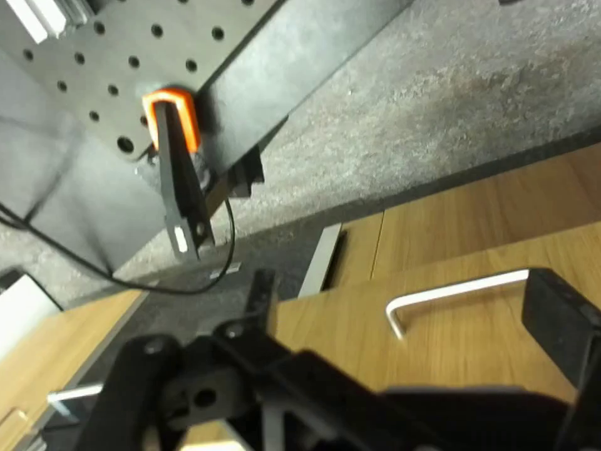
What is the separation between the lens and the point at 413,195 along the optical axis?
1090 mm

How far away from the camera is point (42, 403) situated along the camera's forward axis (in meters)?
1.04

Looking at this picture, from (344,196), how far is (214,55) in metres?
0.89

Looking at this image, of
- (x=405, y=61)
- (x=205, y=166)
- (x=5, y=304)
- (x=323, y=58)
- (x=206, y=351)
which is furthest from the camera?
(x=5, y=304)

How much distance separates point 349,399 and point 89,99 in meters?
0.27

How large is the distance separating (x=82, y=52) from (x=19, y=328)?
1674 millimetres

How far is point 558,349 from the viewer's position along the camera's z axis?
137 mm

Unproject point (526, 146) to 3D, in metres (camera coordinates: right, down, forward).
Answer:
(0.481, -0.168, 0.974)

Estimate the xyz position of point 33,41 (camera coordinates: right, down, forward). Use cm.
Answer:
(-15.6, -10.8, 27.2)

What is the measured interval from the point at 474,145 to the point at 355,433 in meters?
1.01

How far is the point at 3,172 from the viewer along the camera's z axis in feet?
1.18

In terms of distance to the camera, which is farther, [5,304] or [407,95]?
[5,304]

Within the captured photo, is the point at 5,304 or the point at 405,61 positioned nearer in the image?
the point at 405,61

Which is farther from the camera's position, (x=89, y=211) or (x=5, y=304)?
(x=5, y=304)

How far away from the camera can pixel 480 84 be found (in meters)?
0.93

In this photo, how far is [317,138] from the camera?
41.99 inches

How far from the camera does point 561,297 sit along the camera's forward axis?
5.34 inches

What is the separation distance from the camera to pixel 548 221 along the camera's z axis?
72.4 centimetres

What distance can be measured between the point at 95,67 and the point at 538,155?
3.022 ft

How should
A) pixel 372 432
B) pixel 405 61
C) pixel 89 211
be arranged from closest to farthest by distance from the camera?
pixel 372 432 → pixel 89 211 → pixel 405 61

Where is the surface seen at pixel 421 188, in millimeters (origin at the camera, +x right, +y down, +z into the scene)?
(284, -88, 1077)

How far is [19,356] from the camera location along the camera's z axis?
1.44 m

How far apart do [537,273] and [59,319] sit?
172.0 centimetres
